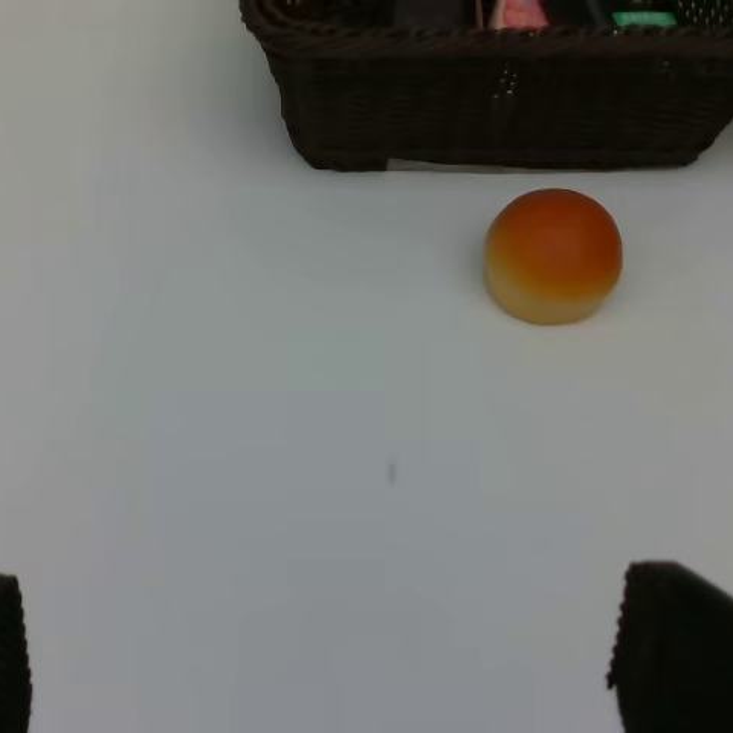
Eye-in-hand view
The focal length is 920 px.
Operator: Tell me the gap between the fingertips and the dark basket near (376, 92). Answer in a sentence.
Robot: The distance separating the dark basket from the fingertips is 38.4 centimeters.
